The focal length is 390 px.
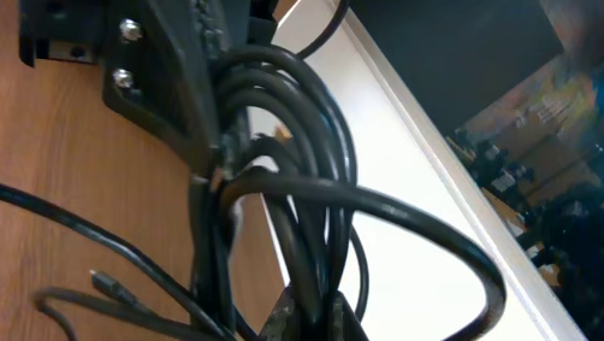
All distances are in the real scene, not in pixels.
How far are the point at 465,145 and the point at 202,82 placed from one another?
11.174 feet

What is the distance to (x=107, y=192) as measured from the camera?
61.8 cm

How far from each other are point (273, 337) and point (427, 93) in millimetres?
1411

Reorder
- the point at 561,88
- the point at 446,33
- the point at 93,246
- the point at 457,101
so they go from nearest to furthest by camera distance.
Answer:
the point at 93,246 < the point at 446,33 < the point at 457,101 < the point at 561,88

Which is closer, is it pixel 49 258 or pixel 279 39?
pixel 49 258

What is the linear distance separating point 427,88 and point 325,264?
1.37 m

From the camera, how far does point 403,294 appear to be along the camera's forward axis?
0.57 metres

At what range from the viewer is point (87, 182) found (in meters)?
0.60

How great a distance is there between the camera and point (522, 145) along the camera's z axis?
311.0 cm

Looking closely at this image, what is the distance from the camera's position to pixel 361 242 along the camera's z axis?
2.143 ft

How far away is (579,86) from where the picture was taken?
9.822 ft

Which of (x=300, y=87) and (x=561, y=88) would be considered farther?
(x=561, y=88)

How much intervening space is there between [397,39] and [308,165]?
1177mm

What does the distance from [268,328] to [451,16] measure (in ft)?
4.24

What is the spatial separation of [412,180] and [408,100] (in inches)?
6.49

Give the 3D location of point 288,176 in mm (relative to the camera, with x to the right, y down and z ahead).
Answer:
(-3, 1, 98)

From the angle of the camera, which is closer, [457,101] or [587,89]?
[457,101]

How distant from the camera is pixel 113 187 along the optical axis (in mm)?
632

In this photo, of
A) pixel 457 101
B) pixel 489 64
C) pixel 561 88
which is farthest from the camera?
pixel 561 88

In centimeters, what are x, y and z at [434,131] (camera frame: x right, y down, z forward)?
(22.9, -6.6, 65.9)

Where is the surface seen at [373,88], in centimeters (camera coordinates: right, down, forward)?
(13.9, -15.8, 74.8)

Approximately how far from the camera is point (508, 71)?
1420 mm

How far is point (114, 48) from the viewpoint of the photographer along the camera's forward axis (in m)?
0.15
